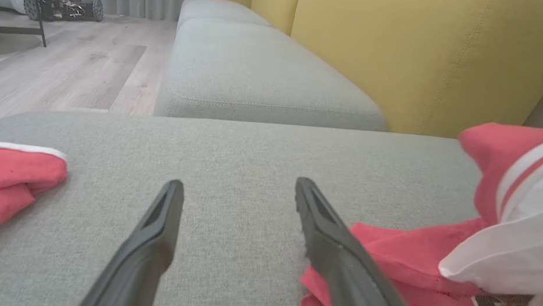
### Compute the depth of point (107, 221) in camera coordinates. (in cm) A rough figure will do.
About 22 centimetres from the camera.

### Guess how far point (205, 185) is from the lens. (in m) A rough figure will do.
Roughly 0.29 metres.

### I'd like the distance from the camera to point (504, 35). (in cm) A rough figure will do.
The camera is 62 centimetres from point (504, 35).

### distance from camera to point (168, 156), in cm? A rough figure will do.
Depth: 32 centimetres.

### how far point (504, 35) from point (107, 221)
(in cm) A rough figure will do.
78 centimetres or so.

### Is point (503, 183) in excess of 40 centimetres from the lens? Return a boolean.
False

